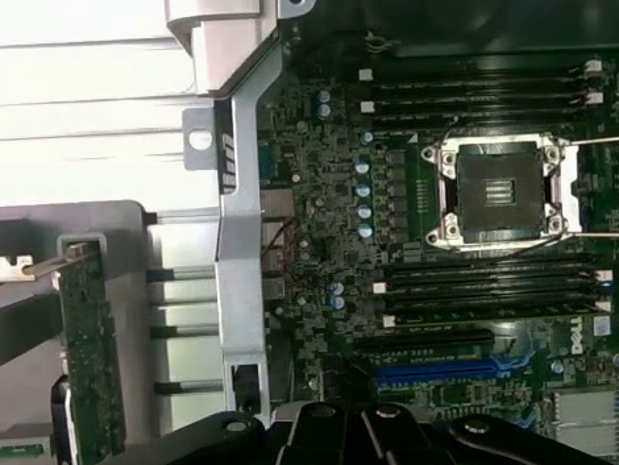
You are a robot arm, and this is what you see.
Let me know whether the point at (23, 323) is farther from the camera than 10 cm.
yes
Let me know whether the point at (137, 182) is farther from the camera than 60 cm.
no
Let me know whether the point at (528, 323) is farther from the camera than 16 cm.
yes
